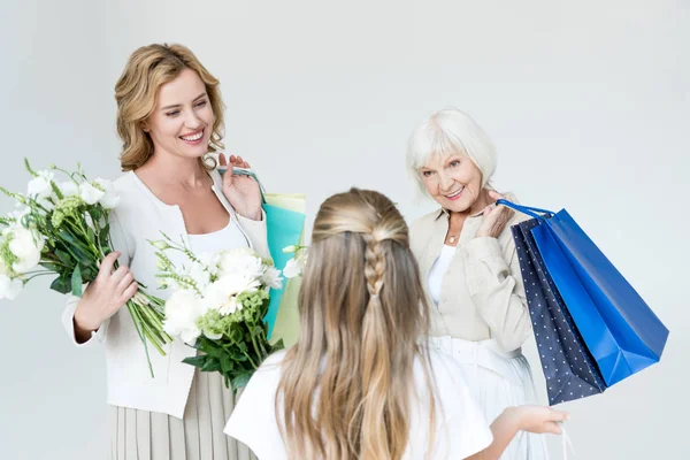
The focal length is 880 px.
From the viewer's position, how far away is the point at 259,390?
1.91 m

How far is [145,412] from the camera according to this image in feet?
7.81

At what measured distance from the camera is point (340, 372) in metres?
1.84

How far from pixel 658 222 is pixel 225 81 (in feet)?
9.74

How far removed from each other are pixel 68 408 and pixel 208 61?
230cm

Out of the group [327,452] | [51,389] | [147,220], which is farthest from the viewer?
[51,389]

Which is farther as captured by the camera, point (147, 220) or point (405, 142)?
point (405, 142)

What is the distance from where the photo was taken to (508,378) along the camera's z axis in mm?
2590

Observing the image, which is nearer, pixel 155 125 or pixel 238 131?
pixel 155 125

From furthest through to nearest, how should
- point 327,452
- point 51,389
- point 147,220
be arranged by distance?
point 51,389, point 147,220, point 327,452

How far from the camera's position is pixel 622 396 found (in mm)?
4918

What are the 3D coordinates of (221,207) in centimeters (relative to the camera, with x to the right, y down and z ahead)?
(-37, -7, 264)

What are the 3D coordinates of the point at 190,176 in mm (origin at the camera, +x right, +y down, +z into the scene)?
(-459, -159, 2623)

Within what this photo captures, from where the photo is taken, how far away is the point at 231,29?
5.64 meters

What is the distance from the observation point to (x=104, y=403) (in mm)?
5004

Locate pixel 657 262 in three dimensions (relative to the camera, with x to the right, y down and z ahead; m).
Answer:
(2.04, 0.21, 5.77)

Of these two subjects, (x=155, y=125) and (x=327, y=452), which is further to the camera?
(x=155, y=125)

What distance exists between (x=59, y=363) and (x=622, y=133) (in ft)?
12.5

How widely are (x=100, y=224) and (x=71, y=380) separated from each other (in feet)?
10.4

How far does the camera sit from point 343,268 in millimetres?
1808

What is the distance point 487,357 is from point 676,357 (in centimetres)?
311

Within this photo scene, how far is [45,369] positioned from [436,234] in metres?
3.24

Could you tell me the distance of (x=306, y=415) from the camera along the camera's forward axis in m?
1.83
